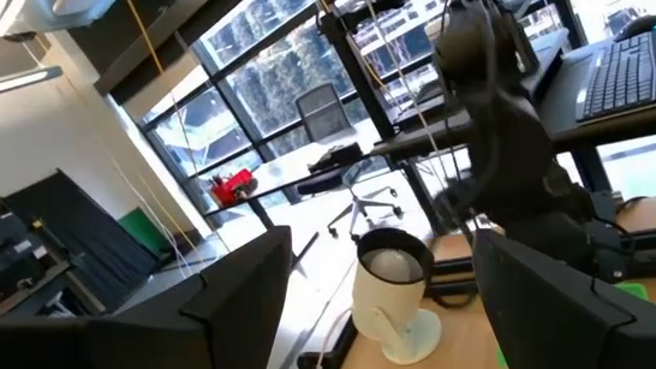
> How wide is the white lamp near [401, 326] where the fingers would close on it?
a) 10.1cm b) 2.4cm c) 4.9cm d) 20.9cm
a
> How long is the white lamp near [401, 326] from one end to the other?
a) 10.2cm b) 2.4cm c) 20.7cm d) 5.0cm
c
